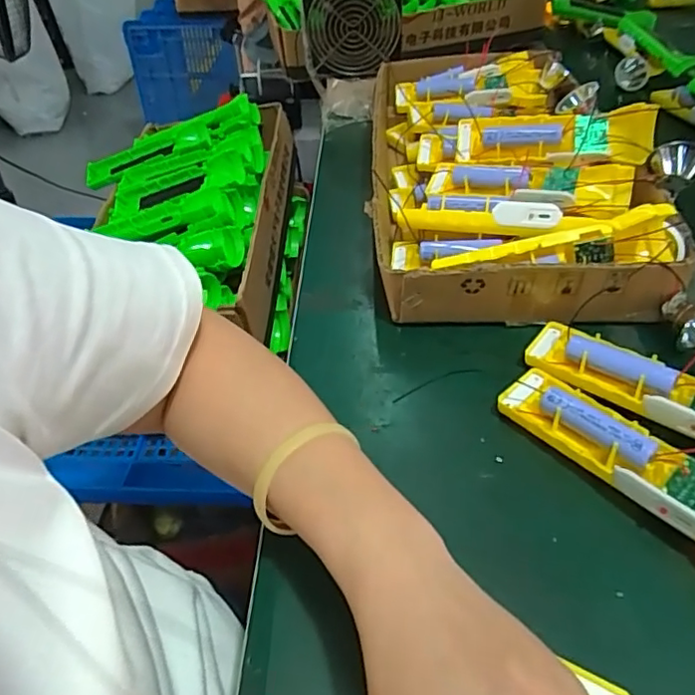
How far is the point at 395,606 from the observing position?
0.760 feet

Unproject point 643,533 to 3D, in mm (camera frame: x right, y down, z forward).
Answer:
(162, 98, 340)

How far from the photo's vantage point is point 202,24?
1643 millimetres

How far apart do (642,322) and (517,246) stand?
11.8 centimetres

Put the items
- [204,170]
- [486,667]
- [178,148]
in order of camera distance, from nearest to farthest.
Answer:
[486,667]
[204,170]
[178,148]

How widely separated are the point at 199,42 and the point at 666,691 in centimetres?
190.6

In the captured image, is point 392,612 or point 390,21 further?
point 390,21

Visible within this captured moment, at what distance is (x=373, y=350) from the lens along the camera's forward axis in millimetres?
439

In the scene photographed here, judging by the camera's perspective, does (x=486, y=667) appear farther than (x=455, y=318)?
No

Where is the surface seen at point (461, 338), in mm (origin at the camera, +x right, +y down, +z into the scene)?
(86, -11, 447)

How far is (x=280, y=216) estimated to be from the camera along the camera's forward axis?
0.671m

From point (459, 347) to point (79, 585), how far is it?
0.306 metres

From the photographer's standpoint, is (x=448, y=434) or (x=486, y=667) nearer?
(x=486, y=667)

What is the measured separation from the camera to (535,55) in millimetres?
634

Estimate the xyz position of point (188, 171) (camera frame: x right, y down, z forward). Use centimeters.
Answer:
(-18.3, -20.5, 62.4)

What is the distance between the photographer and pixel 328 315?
0.468m

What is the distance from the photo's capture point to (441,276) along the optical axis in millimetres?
406

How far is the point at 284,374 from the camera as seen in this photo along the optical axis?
1.086 feet

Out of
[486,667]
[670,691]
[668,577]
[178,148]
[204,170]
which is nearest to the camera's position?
[486,667]

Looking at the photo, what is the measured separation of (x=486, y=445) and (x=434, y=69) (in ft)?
1.619

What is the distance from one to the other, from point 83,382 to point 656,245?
366mm

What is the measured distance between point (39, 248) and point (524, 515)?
0.293 metres

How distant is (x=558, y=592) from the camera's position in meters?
0.318
